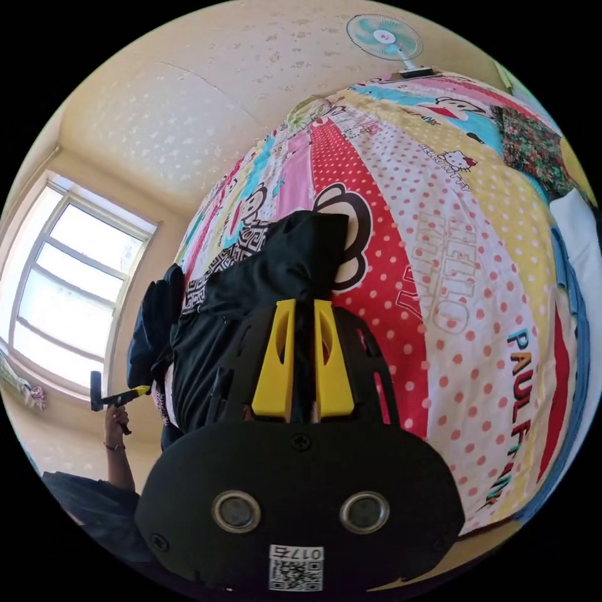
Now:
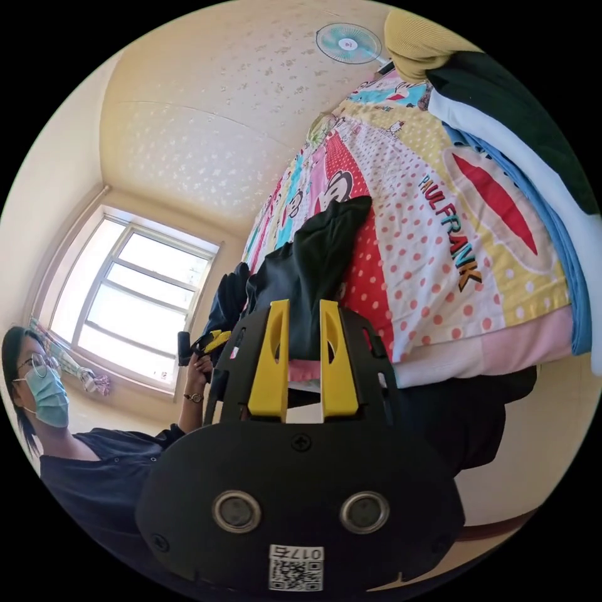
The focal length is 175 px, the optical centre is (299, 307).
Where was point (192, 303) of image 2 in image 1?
[120, 295]
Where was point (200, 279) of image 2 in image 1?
[131, 265]
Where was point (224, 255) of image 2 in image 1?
[160, 238]
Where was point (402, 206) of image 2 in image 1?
[479, 376]
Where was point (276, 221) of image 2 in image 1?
[224, 220]
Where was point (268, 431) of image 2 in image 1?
on the gripper
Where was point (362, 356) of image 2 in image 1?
on the gripper
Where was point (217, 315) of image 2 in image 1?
[142, 337]
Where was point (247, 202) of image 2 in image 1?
[197, 179]
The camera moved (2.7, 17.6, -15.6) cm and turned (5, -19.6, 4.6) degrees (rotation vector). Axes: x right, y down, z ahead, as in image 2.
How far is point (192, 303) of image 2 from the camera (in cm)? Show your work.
Same point in image 1: (120, 295)
Lens distortion: too large to triangulate
Depth by eye ≈ 181.5 cm
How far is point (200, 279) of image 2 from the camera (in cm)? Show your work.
Same point in image 1: (131, 265)
Lens distortion: too large to triangulate
Depth by eye ≈ 200.8 cm
